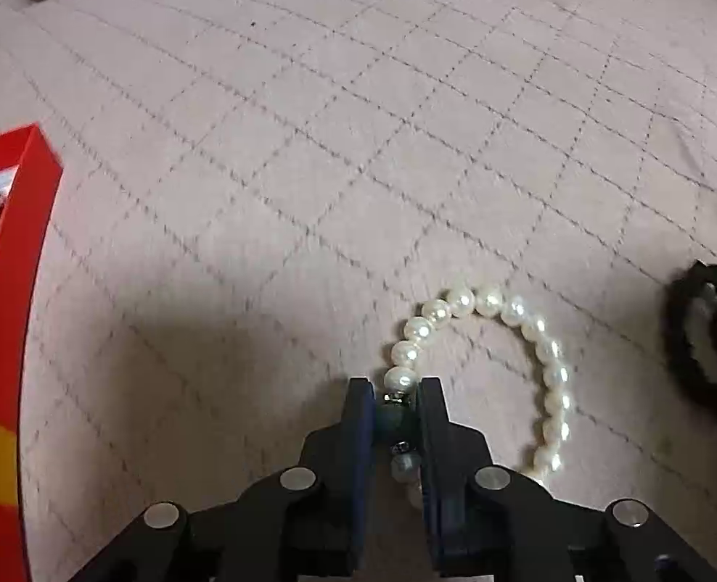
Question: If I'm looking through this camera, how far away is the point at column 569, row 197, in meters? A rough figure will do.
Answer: Roughly 0.16 m.

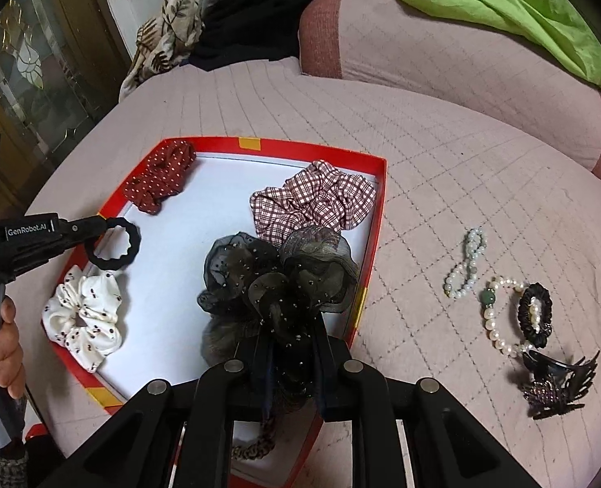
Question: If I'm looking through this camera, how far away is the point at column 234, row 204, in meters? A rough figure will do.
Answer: Roughly 0.21 m.

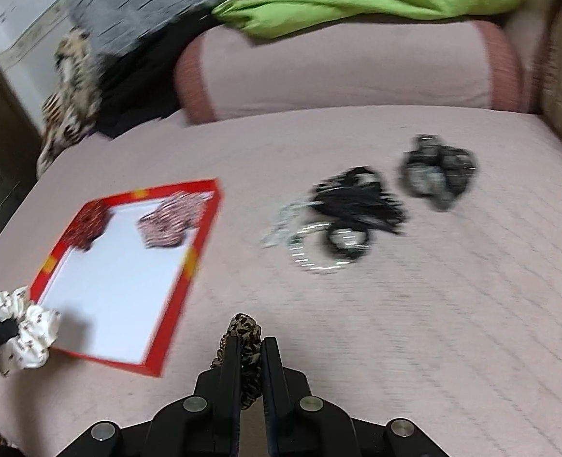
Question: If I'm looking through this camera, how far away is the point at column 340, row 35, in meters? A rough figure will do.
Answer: Roughly 0.50 m.

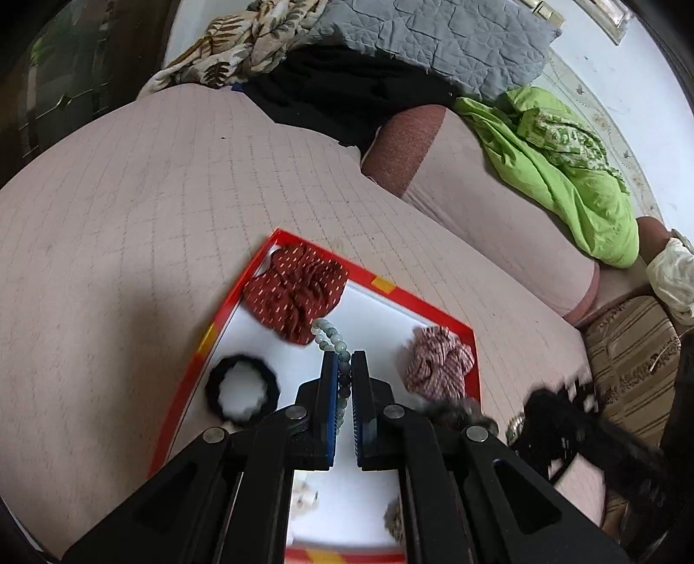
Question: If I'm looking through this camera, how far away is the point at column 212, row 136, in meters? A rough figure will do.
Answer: Roughly 0.34 m.

